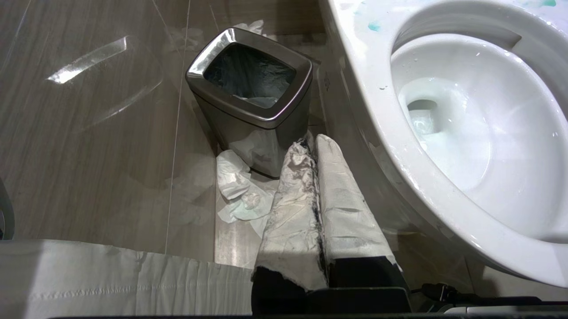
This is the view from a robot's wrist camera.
Weighing the surface at (119, 176) against the surface at (73, 127) for camera distance, the nearer is the surface at (73, 127).
Seen from the camera, the surface at (530, 82) lies at a depth of 19.1 inches.
The distance from the camera to the surface at (471, 286) exceeds that to the surface at (141, 192) by 10.5 inches.
From the viewpoint of this photo, the surface at (416, 128) is 23.7 inches away.
The estimated depth of the surface at (492, 210) from the camera is 17.9 inches.
